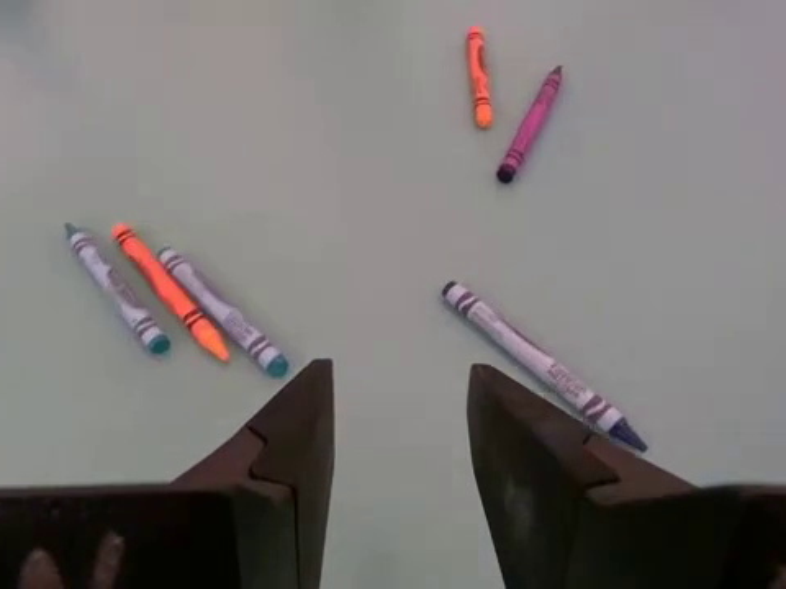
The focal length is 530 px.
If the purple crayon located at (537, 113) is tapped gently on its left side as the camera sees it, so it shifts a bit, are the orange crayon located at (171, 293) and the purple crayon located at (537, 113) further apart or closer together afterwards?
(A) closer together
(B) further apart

B

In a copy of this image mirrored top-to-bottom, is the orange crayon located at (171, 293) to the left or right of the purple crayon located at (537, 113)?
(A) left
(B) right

A

